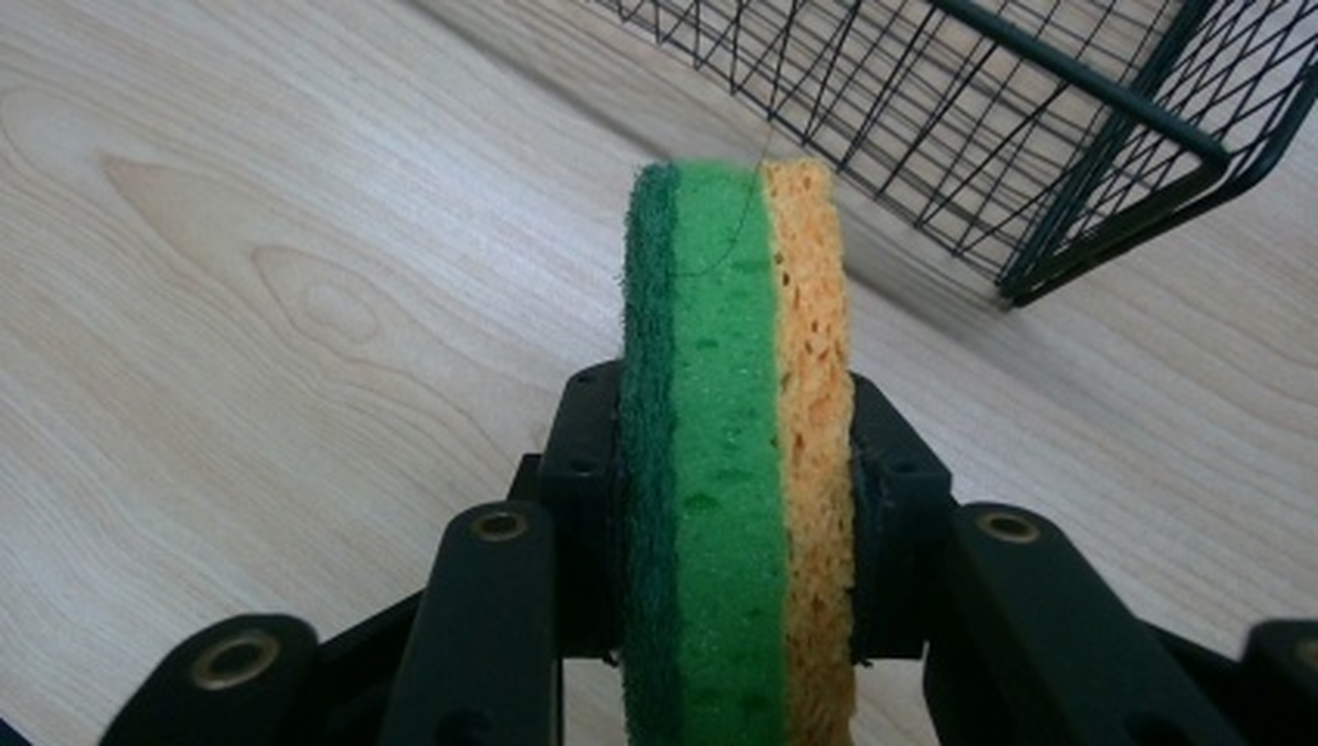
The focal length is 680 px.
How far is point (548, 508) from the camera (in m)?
0.07
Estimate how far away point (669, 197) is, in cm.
7.7
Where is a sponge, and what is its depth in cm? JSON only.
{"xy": [735, 408], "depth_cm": 7.1}
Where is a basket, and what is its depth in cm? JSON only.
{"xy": [1049, 125], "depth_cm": 19.1}
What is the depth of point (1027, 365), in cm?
18.0
